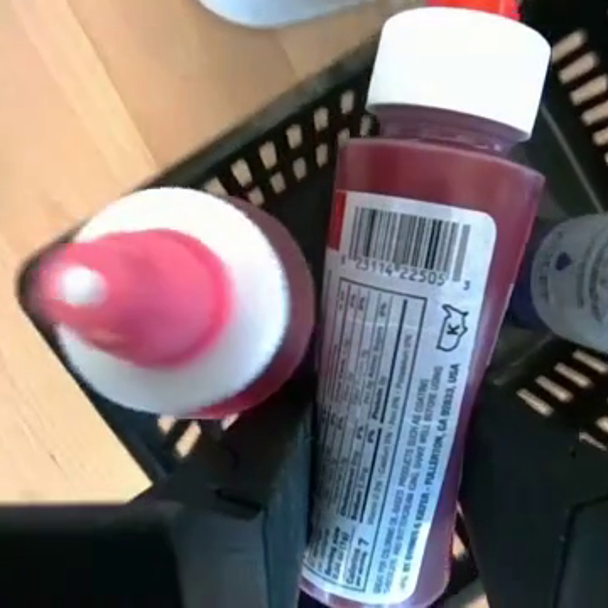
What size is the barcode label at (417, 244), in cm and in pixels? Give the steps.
Physical size ≈ 1.7 cm
Opposite edges: (351, 232), (466, 253)
Apparent size = √((466 − 351)² + (253 − 232)²) = 117 px
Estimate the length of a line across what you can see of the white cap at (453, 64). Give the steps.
Physical size ≈ 2.4 cm
Opposite edges: (379, 50), (543, 83)
Apparent size = √((543 − 379)² + (83 − 50)²) = 167 px
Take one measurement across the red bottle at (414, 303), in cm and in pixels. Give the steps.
Physical size ≈ 2.8 cm
Opposite edges: (325, 292), (502, 314)
Apparent size = √((502 − 325)² + (314 − 292)²) = 178 px
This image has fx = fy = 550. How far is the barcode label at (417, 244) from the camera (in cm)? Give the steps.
Depth = focal length × physical size / apparent size = 550 × 1.7 / 117 = 8.0 cm
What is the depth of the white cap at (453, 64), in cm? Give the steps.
Depth = focal length × physical size / apparent size = 550 × 2.4 / 167 = 7.9 cm
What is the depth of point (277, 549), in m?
0.065
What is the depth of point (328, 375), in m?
0.089
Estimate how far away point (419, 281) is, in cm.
7.9
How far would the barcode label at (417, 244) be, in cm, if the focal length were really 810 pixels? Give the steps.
Depth = focal length × physical size / apparent size = 810 × 1.7 / 117 = 11.8 cm
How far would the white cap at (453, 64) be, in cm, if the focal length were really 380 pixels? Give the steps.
Depth = focal length × physical size / apparent size = 380 × 2.4 / 167 = 5.5 cm
